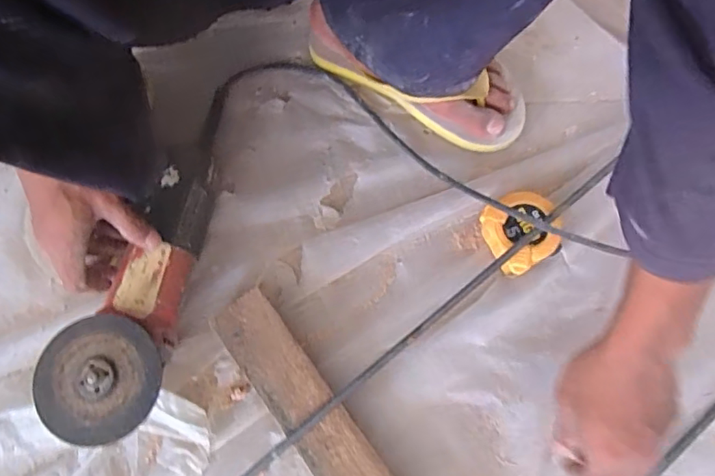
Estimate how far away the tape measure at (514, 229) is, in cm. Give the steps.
Edge pixels: (485, 244), (553, 206)
True size ≈ 7.3 cm
Size in the image = √((553 − 485)² + (244 − 206)²) = 78 px
Focal length ≈ 540 px
Distance = focal length × true size / size in the image = 540 × 7.3 / 78 = 50.5 cm
